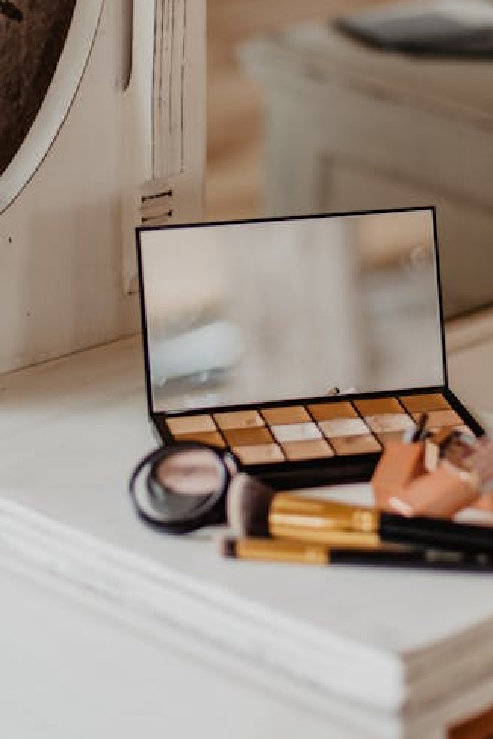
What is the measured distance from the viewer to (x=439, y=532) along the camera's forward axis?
4.20 feet

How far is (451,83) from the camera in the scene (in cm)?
255

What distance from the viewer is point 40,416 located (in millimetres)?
1513

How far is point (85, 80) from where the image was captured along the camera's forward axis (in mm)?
1586

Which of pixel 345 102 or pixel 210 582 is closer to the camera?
pixel 210 582

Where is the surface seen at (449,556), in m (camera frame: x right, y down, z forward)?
(0.13, 0.12, 1.27)

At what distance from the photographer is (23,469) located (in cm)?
143

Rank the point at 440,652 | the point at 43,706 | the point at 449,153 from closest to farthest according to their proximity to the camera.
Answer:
the point at 440,652, the point at 43,706, the point at 449,153

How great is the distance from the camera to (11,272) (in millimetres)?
1571

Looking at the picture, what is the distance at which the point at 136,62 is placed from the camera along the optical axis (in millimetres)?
1604

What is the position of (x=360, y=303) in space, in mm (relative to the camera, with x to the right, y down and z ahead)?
(86, -50, 1518)

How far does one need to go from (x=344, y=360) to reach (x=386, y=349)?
34 mm

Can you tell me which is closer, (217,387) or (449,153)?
(217,387)

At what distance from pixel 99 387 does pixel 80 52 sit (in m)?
0.27

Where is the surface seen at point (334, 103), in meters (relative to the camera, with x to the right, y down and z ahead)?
(0.12, -0.36, 2.71)

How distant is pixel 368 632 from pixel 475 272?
1328 millimetres

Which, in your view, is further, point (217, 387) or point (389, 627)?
point (217, 387)

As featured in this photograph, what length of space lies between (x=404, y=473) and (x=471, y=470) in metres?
0.04

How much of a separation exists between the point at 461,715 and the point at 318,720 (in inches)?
3.4

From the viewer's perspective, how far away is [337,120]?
2.72 metres

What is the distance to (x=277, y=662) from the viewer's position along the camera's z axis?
1.21 m

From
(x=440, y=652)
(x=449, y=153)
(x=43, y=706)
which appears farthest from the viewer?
(x=449, y=153)

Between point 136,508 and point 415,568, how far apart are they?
192 millimetres
